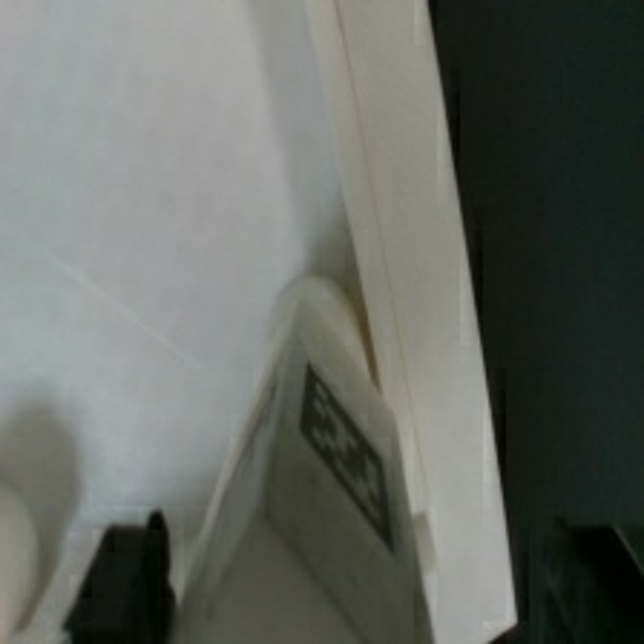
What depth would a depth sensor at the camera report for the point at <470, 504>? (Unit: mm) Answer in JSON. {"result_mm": 125}
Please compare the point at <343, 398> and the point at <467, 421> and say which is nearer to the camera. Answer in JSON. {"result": "point at <343, 398>"}
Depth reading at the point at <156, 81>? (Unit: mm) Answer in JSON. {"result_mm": 127}
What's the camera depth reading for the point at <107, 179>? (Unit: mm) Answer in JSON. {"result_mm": 130}
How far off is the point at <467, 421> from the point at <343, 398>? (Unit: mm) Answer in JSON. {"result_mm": 45}
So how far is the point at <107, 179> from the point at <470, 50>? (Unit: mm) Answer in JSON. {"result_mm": 105}
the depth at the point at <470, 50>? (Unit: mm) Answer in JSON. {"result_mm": 129}
